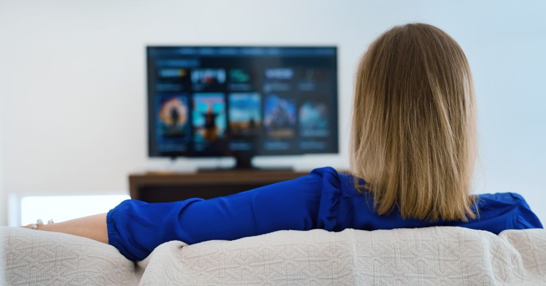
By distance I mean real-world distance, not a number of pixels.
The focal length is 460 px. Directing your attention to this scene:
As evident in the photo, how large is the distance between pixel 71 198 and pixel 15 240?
300cm

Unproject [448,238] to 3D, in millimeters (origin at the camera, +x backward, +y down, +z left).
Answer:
(-764, 160, -294)

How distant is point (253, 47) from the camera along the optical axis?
339cm

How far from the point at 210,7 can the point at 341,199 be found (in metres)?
2.92

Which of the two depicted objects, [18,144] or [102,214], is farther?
[18,144]

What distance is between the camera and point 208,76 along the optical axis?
11.0 ft

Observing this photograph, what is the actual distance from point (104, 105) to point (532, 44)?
3431mm

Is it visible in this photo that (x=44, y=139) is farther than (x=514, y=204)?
Yes

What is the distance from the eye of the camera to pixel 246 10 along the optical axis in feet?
11.6

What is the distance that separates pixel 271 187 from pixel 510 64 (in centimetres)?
347

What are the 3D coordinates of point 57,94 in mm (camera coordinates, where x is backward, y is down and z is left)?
(-3451, -364, 1625)

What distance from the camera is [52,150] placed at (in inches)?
136

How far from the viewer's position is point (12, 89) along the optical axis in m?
3.42

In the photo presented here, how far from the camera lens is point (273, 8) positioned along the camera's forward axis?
356 centimetres

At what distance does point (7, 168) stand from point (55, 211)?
48 centimetres

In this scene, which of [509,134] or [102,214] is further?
[509,134]

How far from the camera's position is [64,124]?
3.46 meters

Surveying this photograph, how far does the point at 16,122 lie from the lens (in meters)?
3.44

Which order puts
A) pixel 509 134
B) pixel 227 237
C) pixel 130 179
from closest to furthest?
pixel 227 237, pixel 130 179, pixel 509 134

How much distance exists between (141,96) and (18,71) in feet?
3.01

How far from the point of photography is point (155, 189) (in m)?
3.10

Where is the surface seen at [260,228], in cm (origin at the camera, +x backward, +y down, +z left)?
(-88, 16, 2)

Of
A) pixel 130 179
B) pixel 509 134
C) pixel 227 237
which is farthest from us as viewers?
pixel 509 134
